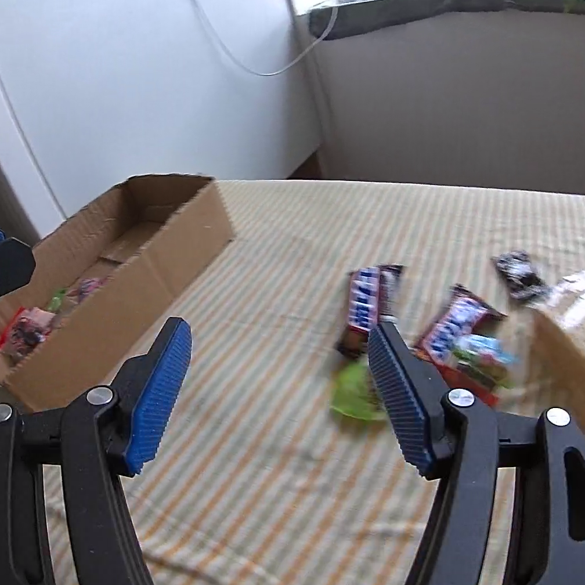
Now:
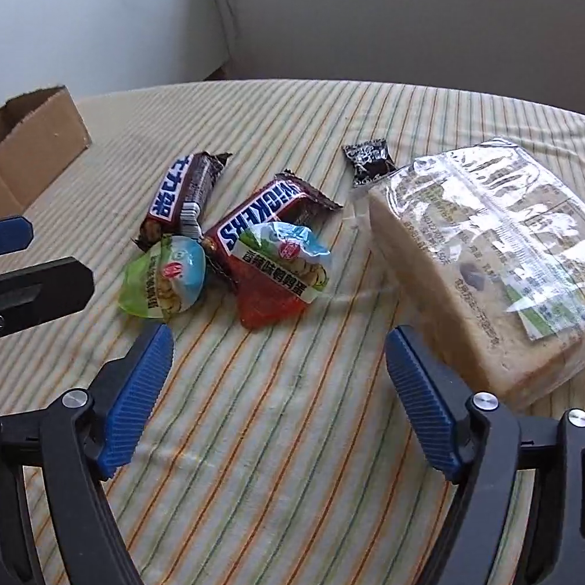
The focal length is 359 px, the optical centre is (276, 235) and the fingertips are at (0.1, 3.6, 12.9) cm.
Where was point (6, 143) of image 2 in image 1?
[162, 234]
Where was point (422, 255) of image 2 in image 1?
[583, 357]
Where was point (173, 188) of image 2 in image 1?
[366, 300]
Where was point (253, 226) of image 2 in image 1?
[456, 340]
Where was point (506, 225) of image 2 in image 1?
out of view
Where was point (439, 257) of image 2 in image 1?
out of view
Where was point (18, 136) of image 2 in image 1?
[174, 227]
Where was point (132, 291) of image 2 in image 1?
[350, 397]
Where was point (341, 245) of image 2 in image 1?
[513, 349]
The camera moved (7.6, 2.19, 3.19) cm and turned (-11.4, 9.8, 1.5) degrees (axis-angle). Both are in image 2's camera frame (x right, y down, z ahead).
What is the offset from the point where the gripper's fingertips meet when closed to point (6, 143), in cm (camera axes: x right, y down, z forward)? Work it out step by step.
In image 1: (162, 234)
Lens distortion: too large to triangulate
Estimated depth ≈ 21.1 cm
Right of the camera ≈ -20.8 cm
Down from the camera ≈ -7.1 cm
Offset = (right, down, depth) − fingertips = (-20.8, -7.1, 21.1) − (0.1, 3.6, 12.9) = (-20.9, -10.7, 8.2) cm
Would the fingertips close on that exact spot? no
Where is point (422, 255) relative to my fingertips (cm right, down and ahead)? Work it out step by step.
In image 1: (583, 357)
Lens distortion: too large to triangulate
Estimated depth ≈ 11.9 cm
Right of the camera ≈ 5.2 cm
Down from the camera ≈ 0.7 cm
Offset = (right, down, depth) − fingertips = (5.2, 0.7, 11.9) − (0.1, 3.6, 12.9) = (5.1, -2.9, -1.0) cm
Would the fingertips close on that exact spot? no
